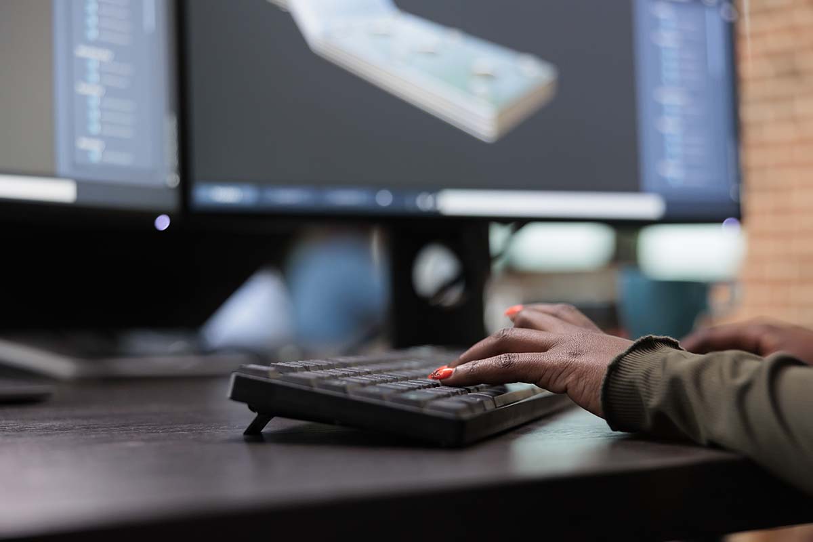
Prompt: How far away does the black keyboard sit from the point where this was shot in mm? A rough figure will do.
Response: Roughly 747 millimeters.

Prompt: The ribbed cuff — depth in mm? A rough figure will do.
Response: It's about 797 millimeters away.

